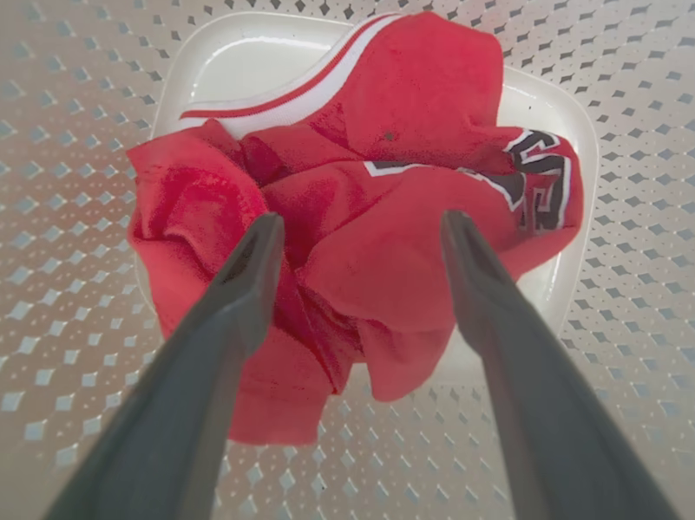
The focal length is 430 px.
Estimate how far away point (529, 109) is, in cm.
24.9
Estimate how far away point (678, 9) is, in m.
0.157
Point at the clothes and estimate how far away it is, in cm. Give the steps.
Pixel: (409, 98)
Edges: (290, 86), (433, 369)
Span in the image = √((433 − 290)² + (369 − 86)²) = 317 px
Actual span ≈ 15.4 cm
Distance = focal length × actual span ÷ span in the image = 430 × 15.4 ÷ 317 = 20.9 cm
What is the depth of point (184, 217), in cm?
16.4
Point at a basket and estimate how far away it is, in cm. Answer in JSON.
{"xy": [687, 55], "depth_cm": 17.7}
